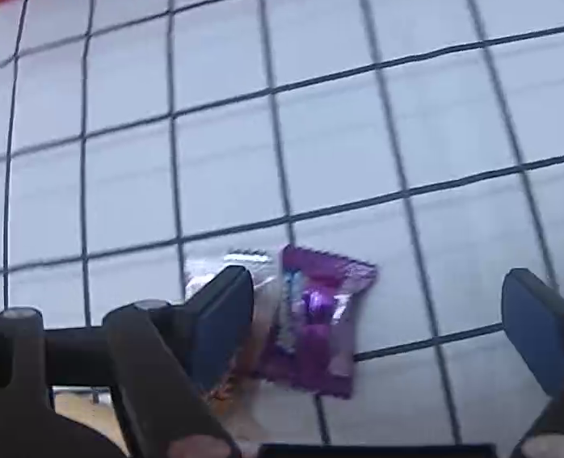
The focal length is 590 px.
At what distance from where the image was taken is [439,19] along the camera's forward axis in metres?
0.195

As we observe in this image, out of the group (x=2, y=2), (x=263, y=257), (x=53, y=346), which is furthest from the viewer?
(x=2, y=2)

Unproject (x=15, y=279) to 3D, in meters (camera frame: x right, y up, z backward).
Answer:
(-0.101, -0.022, -0.211)

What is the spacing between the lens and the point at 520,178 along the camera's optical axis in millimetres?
175

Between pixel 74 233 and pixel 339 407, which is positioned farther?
pixel 74 233

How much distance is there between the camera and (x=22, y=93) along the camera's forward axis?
0.766 ft

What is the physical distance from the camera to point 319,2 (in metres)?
0.209

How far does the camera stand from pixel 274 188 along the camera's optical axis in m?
0.195

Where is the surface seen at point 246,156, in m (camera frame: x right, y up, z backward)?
(-0.012, 0.024, -0.200)

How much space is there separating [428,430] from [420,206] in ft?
0.224

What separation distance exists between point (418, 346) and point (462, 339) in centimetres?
1.3

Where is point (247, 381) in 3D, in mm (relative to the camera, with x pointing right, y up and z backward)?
(-11, -47, -181)

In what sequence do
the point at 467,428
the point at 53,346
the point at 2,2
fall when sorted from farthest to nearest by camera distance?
the point at 2,2, the point at 467,428, the point at 53,346

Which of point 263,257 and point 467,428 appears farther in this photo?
point 263,257

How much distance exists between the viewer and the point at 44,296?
206 millimetres

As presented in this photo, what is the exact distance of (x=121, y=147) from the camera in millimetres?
214

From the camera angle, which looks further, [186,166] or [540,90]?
[186,166]

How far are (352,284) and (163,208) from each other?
0.070 metres

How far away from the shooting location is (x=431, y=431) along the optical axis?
6.46 inches

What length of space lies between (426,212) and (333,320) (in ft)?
0.143

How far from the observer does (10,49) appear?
0.795 ft

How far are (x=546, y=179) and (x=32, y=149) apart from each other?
189 millimetres
